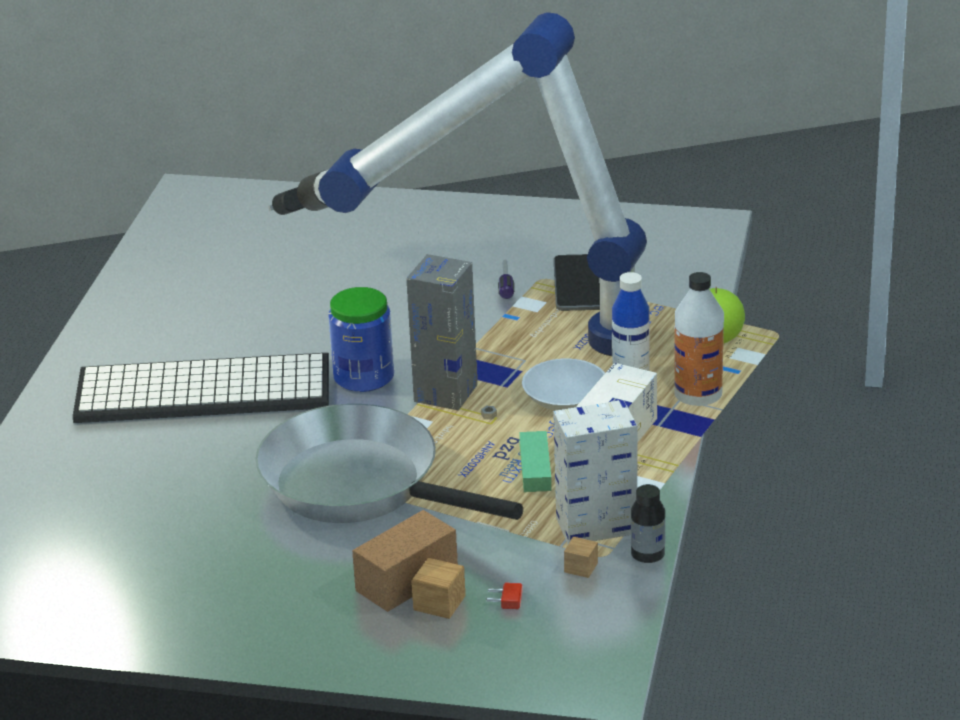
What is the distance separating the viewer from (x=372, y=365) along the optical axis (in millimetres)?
3383

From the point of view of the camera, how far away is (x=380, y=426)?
3.293 m

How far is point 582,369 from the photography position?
339.9cm

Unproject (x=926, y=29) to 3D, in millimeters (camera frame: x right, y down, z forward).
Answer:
(1092, -809, 5891)

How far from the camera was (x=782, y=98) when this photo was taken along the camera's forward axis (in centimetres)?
588.9

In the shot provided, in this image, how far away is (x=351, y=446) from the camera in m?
3.288

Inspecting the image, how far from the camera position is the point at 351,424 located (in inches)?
129.98

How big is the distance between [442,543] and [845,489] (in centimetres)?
181.3

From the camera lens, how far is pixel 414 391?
3.372 m

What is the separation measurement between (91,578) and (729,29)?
309.2 cm

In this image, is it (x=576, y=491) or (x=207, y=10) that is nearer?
(x=576, y=491)

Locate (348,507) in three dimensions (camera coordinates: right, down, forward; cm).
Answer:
(-17.0, 19.0, 310.6)

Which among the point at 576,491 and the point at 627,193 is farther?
the point at 627,193

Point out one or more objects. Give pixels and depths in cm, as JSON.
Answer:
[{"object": "keyboard", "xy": [202, 387], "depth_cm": 341.0}, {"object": "box", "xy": [595, 470], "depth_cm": 303.3}]

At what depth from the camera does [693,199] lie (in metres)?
5.664

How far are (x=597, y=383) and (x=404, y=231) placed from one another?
0.646 m

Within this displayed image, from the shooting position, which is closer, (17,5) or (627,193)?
(17,5)

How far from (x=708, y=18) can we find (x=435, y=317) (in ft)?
8.590
